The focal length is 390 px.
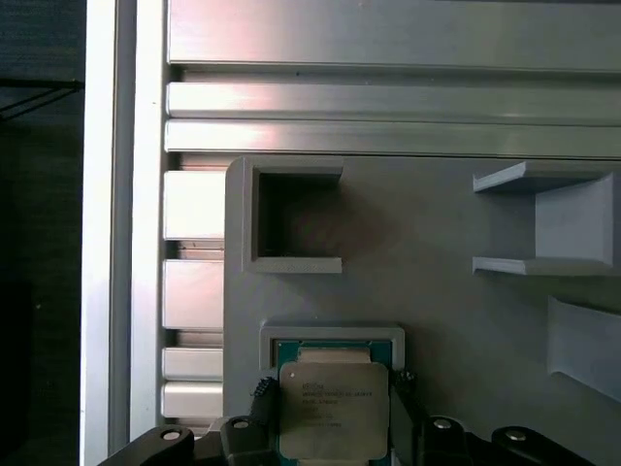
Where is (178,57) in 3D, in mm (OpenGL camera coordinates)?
(-59, 82, -172)

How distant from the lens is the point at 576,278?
166 mm

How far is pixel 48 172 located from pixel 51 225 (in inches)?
5.60

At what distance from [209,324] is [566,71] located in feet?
0.650

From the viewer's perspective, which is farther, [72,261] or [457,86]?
[72,261]

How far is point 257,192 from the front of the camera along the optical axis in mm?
130

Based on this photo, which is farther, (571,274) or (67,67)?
(67,67)

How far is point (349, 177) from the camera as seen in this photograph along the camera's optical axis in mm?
167

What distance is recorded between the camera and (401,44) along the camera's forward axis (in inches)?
6.77

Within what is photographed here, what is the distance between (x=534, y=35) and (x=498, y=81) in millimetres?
26

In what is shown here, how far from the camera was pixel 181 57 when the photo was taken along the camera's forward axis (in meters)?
0.172

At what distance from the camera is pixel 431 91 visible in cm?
17.3

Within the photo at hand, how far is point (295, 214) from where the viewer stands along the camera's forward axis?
0.166 metres

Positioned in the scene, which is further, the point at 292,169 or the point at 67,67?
the point at 67,67

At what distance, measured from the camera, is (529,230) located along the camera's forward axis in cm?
16.6

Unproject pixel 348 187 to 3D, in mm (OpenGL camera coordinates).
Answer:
(17, 22, -166)

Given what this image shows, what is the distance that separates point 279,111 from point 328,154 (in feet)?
0.098
